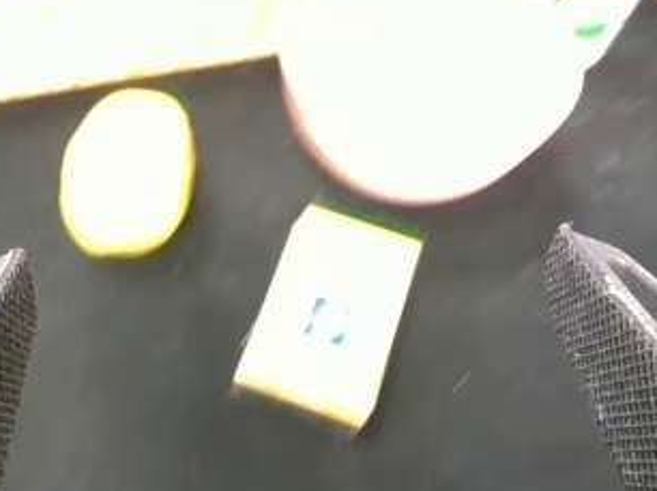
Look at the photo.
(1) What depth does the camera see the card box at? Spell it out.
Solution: Three hundred seventeen millimetres.
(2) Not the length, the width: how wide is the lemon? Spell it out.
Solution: Sixty-four millimetres.
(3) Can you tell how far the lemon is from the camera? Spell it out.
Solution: Three hundred thirty-two millimetres.
